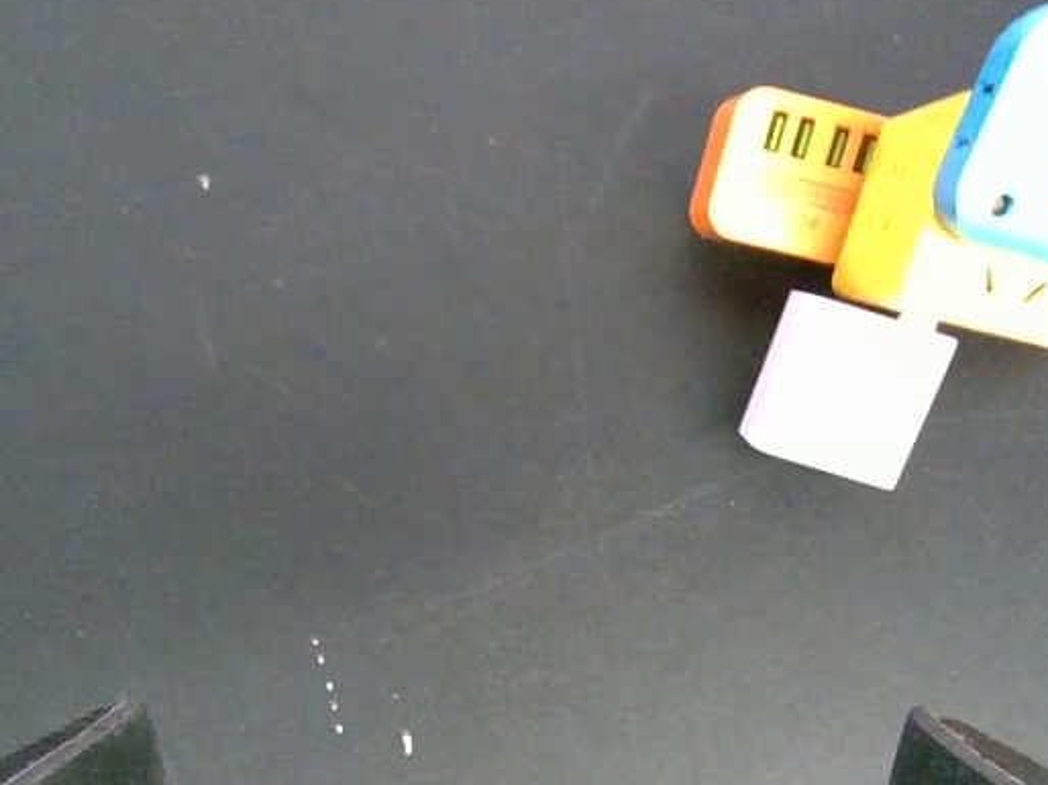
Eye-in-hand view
Q1. If a person described the yellow adapter as being to the left of the orange socket strip here, did they make an error?
A1. yes

Q2. If the yellow adapter is handed over to where the orange socket strip sits, which way does it travel in the image, right or left?
A2. left

